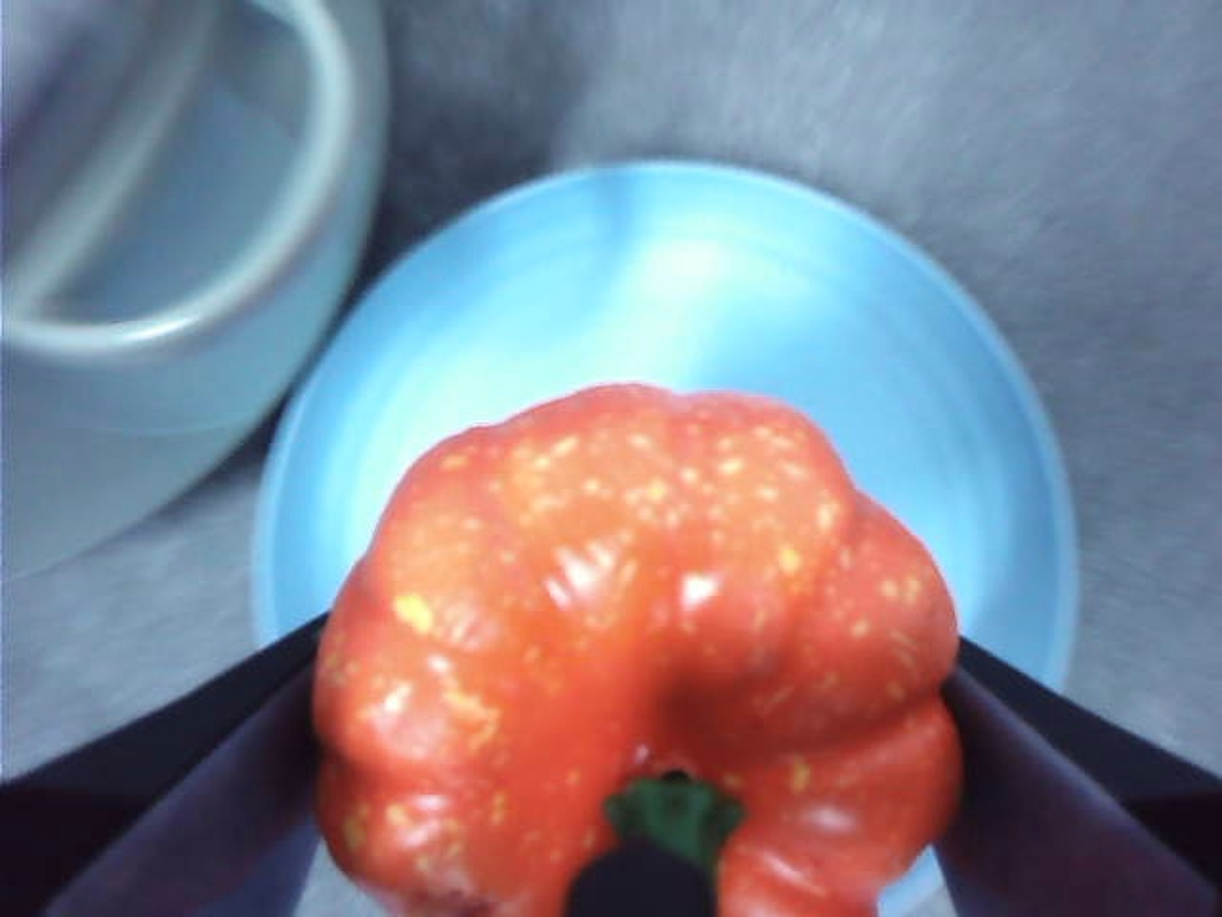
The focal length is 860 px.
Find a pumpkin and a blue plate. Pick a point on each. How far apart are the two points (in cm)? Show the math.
Pumpkin: at (638, 650), depth ≈ 8.7 cm
Blue plate: at (879, 325), depth ≈ 23.5 cm
Gap in the image plane ≈ 8.7 cm
Depth gap = 23.5 - 8.7 = 14.8 cm
Distance = √(gap in the image plane² + depth gap²) = √(8.7² + 14.8²) = 17.2 cm
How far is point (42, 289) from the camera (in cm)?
13.0
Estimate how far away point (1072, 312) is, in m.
0.25
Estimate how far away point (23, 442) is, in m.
0.16
